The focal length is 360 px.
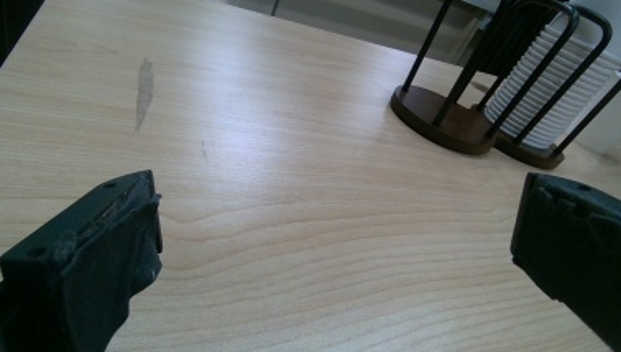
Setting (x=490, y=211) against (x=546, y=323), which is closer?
(x=546, y=323)

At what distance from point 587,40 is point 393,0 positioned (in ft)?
4.847

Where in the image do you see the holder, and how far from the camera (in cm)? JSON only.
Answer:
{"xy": [446, 119], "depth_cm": 34.4}

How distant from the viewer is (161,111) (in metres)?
0.215

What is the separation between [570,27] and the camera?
0.953 feet

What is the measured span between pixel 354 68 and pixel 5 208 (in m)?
0.349

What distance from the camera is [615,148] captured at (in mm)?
551

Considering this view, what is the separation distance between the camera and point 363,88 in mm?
368

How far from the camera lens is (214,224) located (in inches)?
6.38

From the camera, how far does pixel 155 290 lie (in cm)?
12.8

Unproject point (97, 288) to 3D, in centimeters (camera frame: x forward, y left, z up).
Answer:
(6.2, 3.8, -2.0)

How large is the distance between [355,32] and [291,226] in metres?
1.667

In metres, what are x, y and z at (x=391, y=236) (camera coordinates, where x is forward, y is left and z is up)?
(0.200, -0.045, -0.033)

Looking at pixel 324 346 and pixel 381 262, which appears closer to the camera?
pixel 324 346

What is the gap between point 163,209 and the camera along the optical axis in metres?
0.159

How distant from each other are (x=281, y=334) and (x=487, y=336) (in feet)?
0.330

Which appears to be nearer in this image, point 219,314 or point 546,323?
point 219,314

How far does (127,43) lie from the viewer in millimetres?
267
